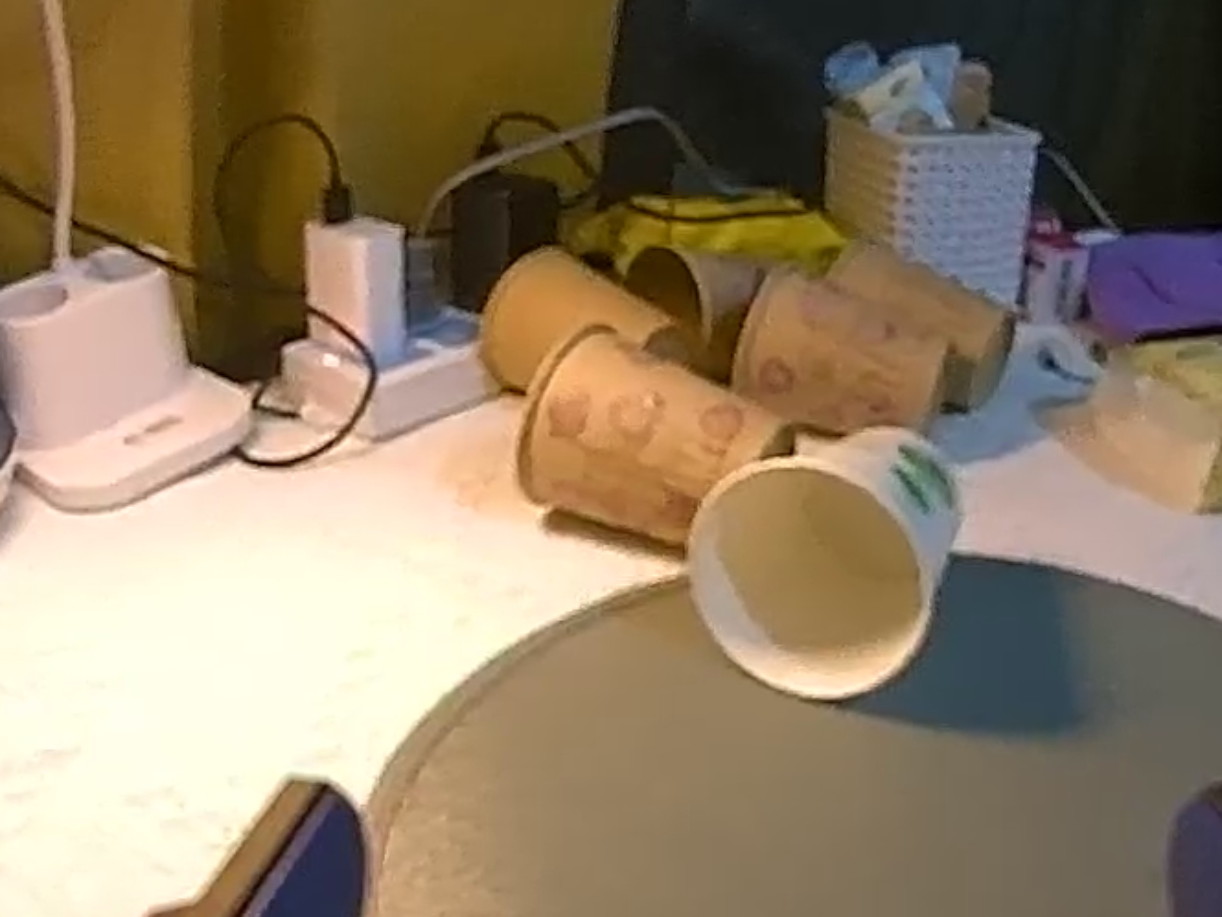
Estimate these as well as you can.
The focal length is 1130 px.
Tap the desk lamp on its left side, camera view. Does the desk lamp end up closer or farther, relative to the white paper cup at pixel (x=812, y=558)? closer
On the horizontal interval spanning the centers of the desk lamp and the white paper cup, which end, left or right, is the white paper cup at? right
